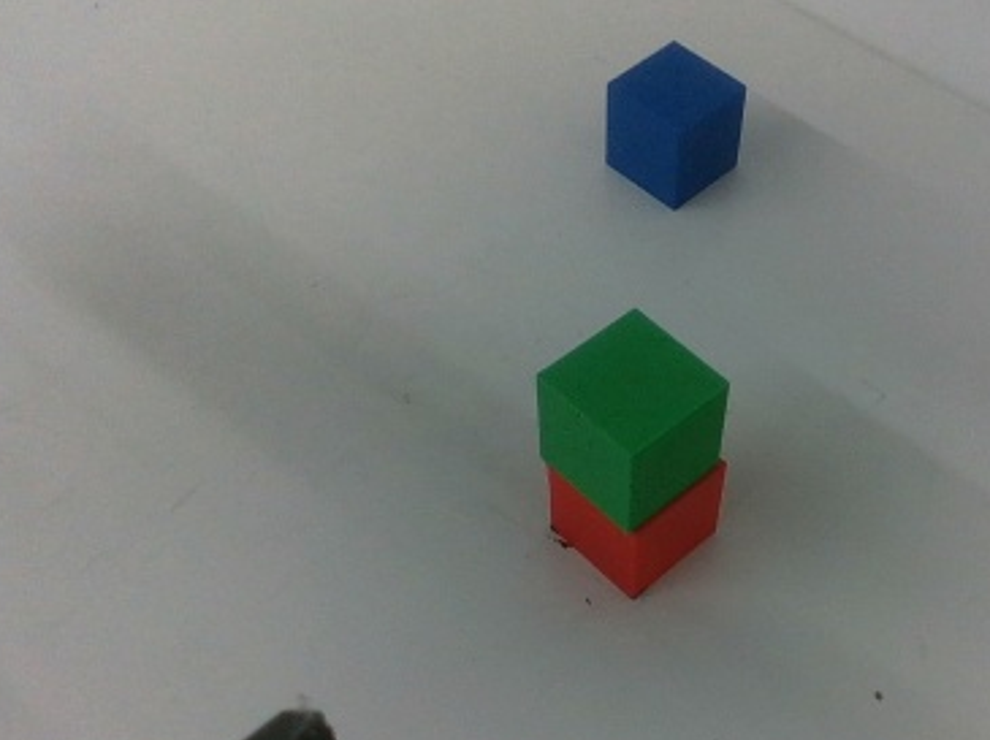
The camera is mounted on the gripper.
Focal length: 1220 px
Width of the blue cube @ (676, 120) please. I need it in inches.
3.0 inches
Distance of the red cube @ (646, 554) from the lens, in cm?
48.2 centimetres
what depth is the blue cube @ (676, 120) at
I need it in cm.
57.8 centimetres
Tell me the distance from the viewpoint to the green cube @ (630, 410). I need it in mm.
427 millimetres
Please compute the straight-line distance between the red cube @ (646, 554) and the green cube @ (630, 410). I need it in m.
0.077 metres
